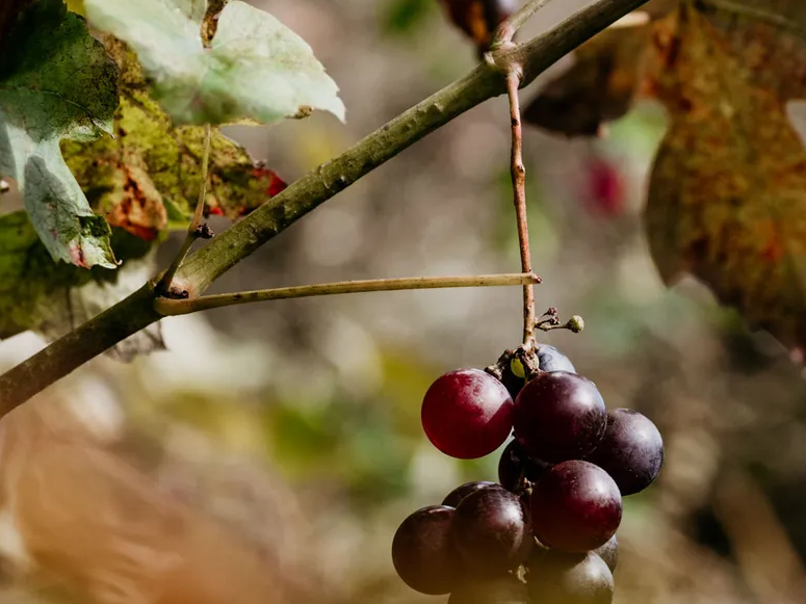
[request] How long is the grape stem @ x=334, y=289, measured along its longest visible side?
(a) 7cm (b) 13cm
[reply] (a)
[request] How long is the reddish brown stem @ x=520, y=212, measured along its longest visible side?
(a) 5cm (b) 8cm
[reply] (a)
